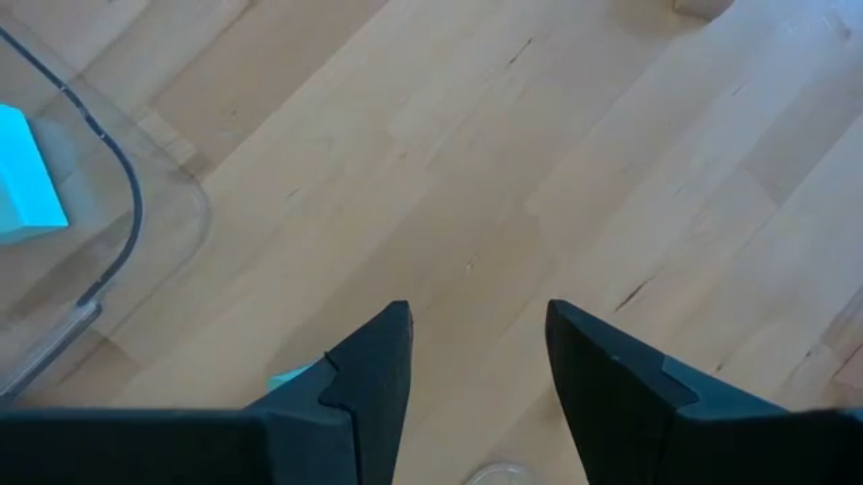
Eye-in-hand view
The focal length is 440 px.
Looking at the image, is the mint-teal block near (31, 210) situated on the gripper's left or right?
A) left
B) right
A
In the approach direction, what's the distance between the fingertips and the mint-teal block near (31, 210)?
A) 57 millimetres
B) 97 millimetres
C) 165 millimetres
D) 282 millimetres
B
